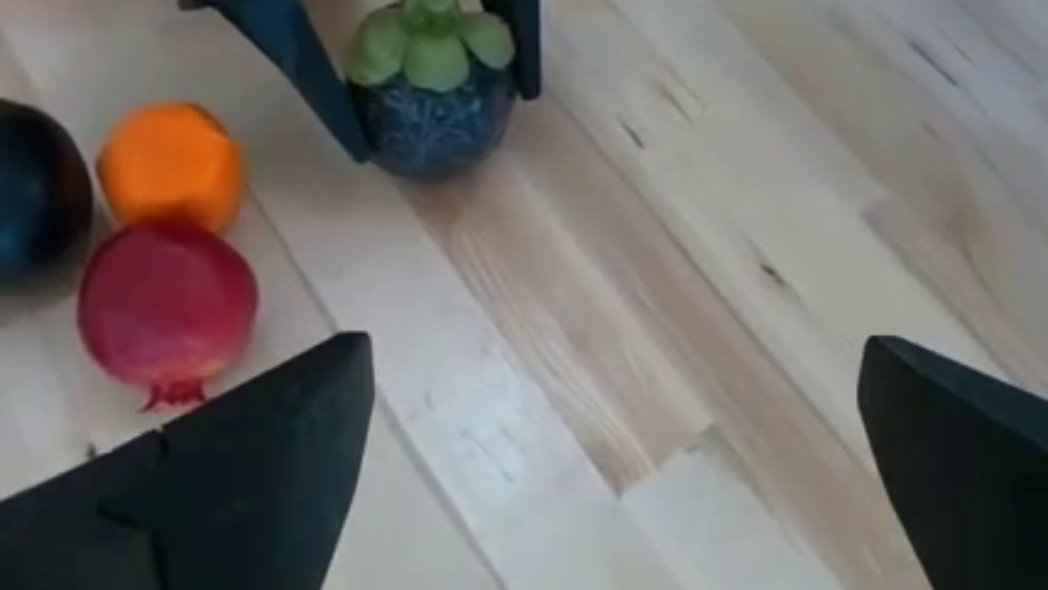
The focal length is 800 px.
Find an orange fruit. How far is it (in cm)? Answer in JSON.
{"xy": [170, 162], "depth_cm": 23.6}
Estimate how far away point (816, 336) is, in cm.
29.1
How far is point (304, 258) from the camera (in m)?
0.264
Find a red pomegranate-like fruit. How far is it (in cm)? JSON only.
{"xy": [170, 297], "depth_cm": 20.8}
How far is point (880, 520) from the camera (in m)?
0.263
